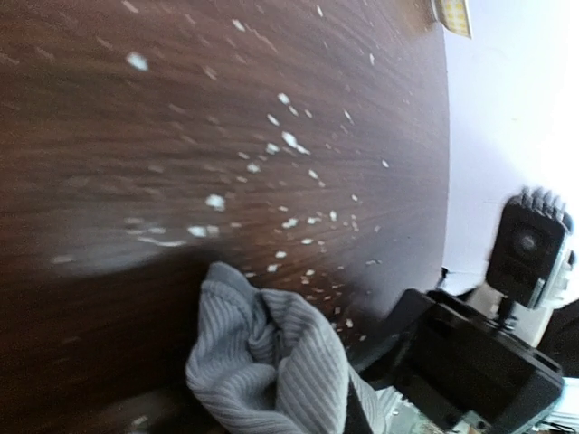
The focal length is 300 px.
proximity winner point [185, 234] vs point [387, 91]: point [185, 234]
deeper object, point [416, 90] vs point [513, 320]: point [416, 90]
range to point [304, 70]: 110 mm
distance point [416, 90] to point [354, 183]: 176 mm
